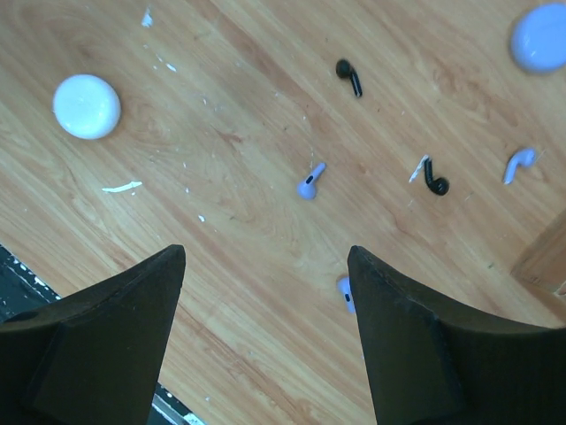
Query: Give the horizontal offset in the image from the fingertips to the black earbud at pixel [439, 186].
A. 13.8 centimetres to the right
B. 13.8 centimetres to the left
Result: A.
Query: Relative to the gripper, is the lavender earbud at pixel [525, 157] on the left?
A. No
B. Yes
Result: A.
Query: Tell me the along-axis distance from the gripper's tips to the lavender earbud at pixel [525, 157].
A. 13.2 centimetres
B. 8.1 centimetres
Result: A.
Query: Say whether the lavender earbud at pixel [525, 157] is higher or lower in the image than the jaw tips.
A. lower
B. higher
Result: B.
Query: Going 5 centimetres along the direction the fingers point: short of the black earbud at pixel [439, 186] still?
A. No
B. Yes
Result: B.
